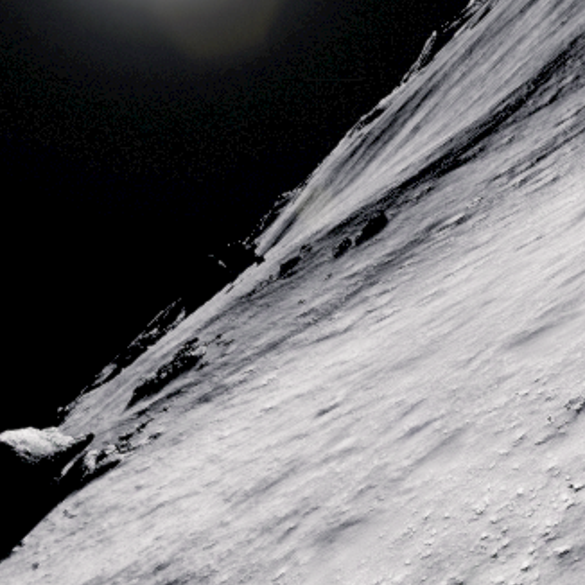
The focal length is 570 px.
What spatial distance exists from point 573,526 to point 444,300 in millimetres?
12257

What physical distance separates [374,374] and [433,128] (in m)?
57.5

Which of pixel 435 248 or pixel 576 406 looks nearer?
pixel 576 406

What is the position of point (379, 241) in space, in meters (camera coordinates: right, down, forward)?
(5.53, -3.15, 35.12)

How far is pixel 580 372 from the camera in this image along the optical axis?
6449 mm

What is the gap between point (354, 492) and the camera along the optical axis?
8.07 m

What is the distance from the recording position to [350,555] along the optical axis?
6.50 metres

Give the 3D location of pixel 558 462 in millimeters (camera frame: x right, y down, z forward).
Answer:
(2525, 1602, 5147)

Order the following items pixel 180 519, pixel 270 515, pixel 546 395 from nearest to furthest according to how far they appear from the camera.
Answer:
pixel 546 395 < pixel 270 515 < pixel 180 519

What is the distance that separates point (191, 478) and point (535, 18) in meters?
70.5

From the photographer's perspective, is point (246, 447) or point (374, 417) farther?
point (246, 447)

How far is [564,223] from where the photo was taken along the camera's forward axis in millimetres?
14885

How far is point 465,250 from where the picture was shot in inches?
849

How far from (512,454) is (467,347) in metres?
4.96

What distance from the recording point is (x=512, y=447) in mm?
6024

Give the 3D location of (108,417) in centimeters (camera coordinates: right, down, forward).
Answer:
(-1051, 732, 3502)

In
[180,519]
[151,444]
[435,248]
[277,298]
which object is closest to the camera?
[180,519]

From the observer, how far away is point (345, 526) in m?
7.29

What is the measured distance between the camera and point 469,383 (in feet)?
28.8

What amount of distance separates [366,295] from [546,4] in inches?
2422

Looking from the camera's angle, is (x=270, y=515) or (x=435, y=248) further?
(x=435, y=248)

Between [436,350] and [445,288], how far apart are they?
6.13m

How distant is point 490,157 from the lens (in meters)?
34.5
